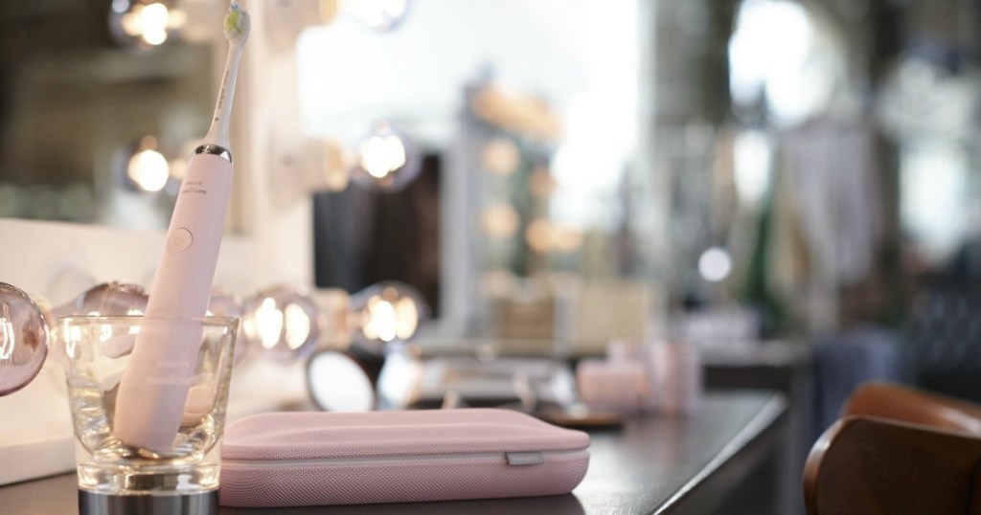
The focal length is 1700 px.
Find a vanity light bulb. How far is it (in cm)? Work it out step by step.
Pixel: (283, 323)
Edges: (249, 302), (316, 346)
Size in the image = sqrt((316 - 249)**2 + (346 - 302)**2) = 80 px
True size ~ 7.1 cm
Distance = focal length * true size / size in the image = 1700 * 7.1 / 80 = 150.9 cm
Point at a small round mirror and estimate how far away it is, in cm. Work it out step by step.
Pixel: (339, 383)
Edges: (307, 362), (374, 406)
Size in the image = sqrt((374 - 307)**2 + (406 - 362)**2) = 80 px
True size ~ 7.4 cm
Distance = focal length * true size / size in the image = 1700 * 7.4 / 80 = 157.2 cm
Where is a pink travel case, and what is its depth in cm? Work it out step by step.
Pixel: (397, 459)
Edges: (222, 461), (587, 452)
Size in the image = sqrt((587 - 222)**2 + (461 - 452)**2) = 365 px
True size ~ 22.2 cm
Distance = focal length * true size / size in the image = 1700 * 22.2 / 365 = 103.4 cm
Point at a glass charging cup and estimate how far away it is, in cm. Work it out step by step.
Pixel: (97, 410)
Edges: (126, 316), (162, 508)
Size in the image = sqrt((162 - 126)**2 + (508 - 316)**2) = 195 px
True size ~ 10.6 cm
Distance = focal length * true size / size in the image = 1700 * 10.6 / 195 = 92.4 cm
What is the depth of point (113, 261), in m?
1.395
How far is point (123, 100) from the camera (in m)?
1.838
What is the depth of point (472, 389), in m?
1.703
